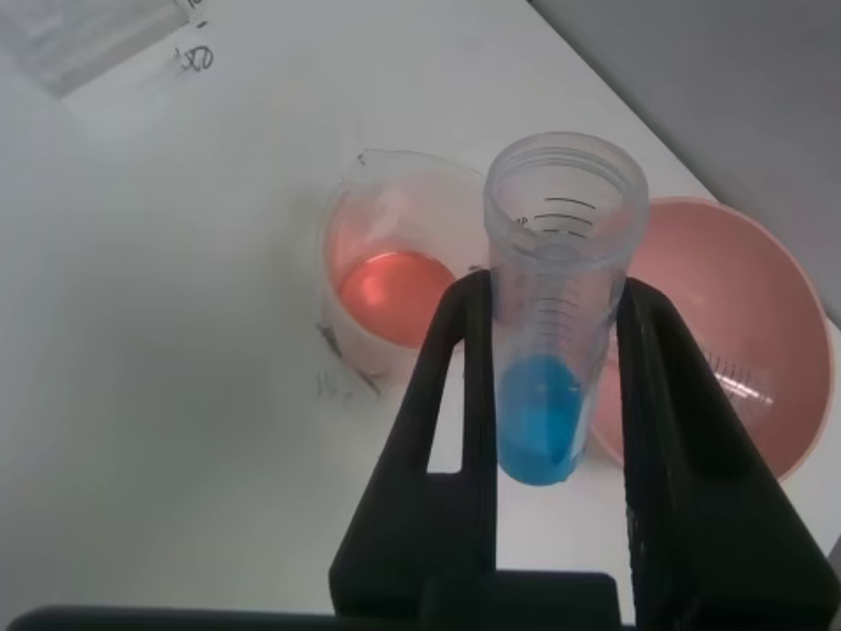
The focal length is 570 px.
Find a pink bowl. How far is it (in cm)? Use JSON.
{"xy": [747, 300], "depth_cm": 31.9}
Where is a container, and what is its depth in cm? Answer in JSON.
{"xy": [388, 288], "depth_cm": 30.7}
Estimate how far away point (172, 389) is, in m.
0.272
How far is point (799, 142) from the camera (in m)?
0.318
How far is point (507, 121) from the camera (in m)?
0.354
